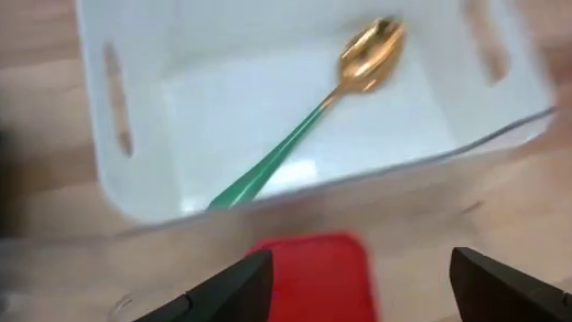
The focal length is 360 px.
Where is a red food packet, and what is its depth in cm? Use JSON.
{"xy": [310, 298], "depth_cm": 12.3}
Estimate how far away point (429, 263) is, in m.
0.221
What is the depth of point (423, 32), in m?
0.241
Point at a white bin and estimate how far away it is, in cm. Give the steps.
Pixel: (135, 199)
Endpoints: (90, 112), (539, 112)
Span in the image = 539 − 90 = 449 px
True span ≈ 19.6 cm
Depth = focal length × true span / span in the image = 360 × 19.6 / 449 = 15.7 cm
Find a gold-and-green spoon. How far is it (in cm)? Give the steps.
Pixel: (323, 105)
Endpoints: (246, 201), (400, 23)
Span in the image = √((400 − 246)² + (201 − 23)²) = 235 px
True span ≈ 15.3 cm
Depth = focal length × true span / span in the image = 360 × 15.3 / 235 = 23.4 cm
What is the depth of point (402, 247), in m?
0.221
